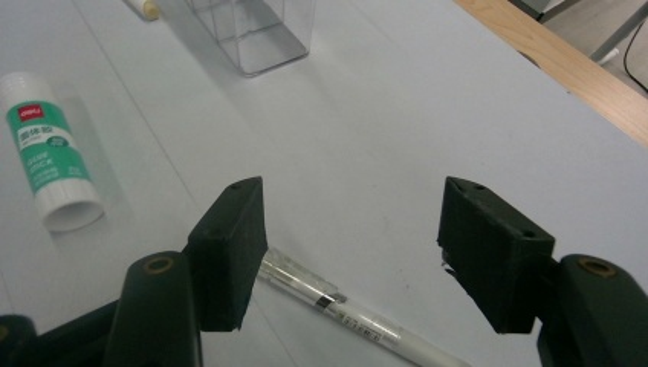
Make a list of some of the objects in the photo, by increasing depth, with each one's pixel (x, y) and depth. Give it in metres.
green white glue stick: [66, 199]; 0.156 m
clear white pen: [277, 268]; 0.173 m
clear plastic container: [257, 35]; 0.215 m

